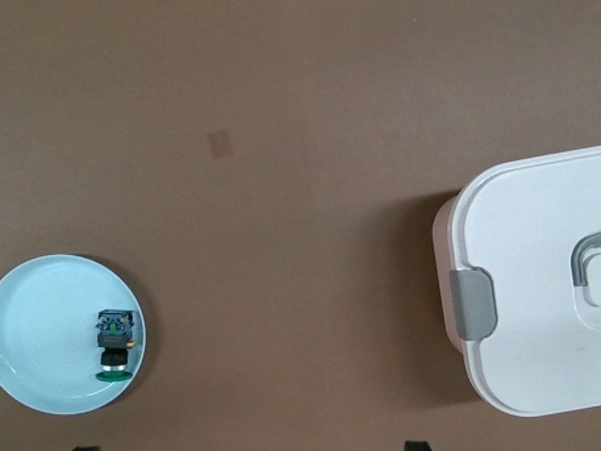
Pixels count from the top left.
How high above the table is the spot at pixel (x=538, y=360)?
146 mm
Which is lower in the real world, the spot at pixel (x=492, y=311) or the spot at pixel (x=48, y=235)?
the spot at pixel (x=48, y=235)
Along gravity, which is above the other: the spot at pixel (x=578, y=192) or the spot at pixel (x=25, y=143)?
the spot at pixel (x=578, y=192)
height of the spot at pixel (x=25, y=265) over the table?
19 mm
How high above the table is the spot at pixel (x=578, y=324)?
147 mm
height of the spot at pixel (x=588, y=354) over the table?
146 mm
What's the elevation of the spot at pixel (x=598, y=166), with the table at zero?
148 mm
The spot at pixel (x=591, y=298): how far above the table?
149 mm
